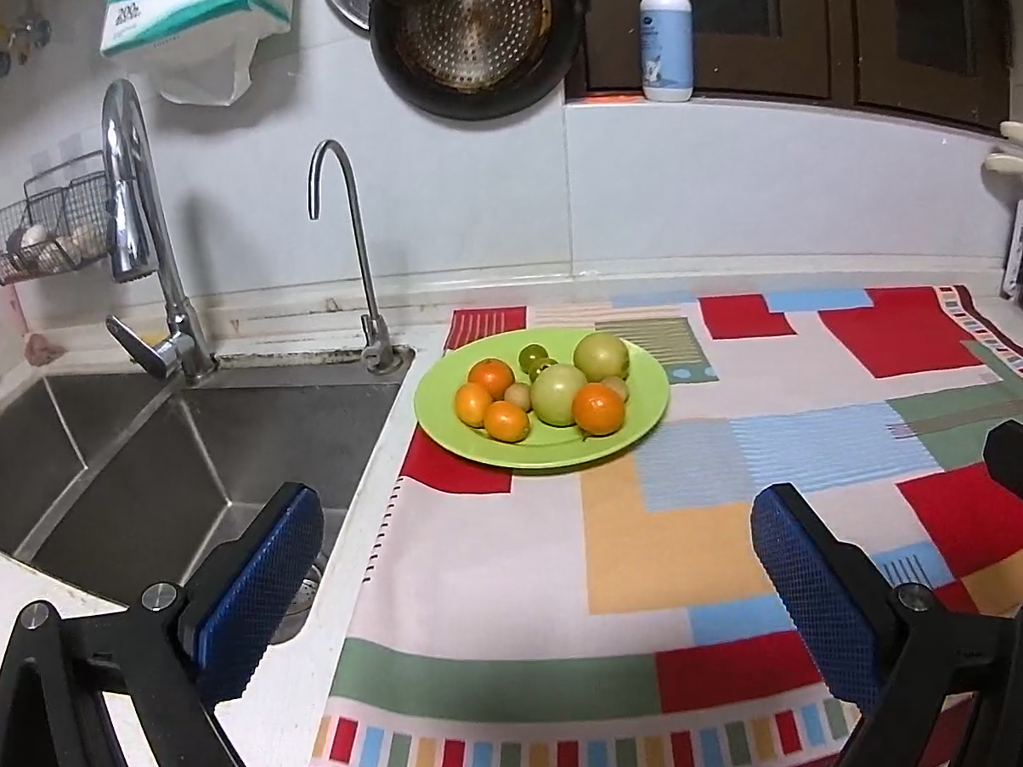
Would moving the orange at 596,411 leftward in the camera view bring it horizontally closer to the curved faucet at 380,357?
yes
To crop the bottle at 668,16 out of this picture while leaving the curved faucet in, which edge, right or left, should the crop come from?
right
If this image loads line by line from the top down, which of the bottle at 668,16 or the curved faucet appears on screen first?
the bottle
